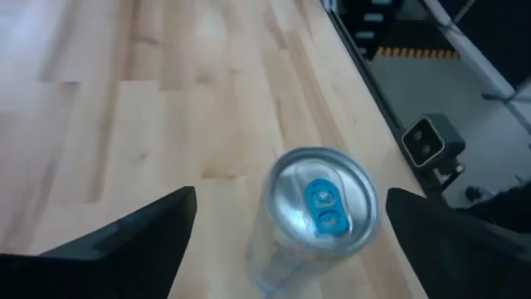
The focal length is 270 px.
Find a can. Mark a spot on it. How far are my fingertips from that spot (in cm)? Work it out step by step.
Where the fingertips would meet: pixel (292, 199), depth ≈ 11.0 cm
Can: pixel (318, 215), depth ≈ 11.2 cm
Forward = object depth − fingertip depth = 11.2 − 11.0 = 0.2 cm
Right of the fingertips ≈ 1.1 cm
Down from the fingertips ≈ 0.7 cm
Distance = √(forward² + right² + down²) = √(0.2² + 1.1² + 0.7²) = 1.3 cm
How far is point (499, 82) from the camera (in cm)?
190.9
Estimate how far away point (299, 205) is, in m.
0.115
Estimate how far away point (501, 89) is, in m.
1.890
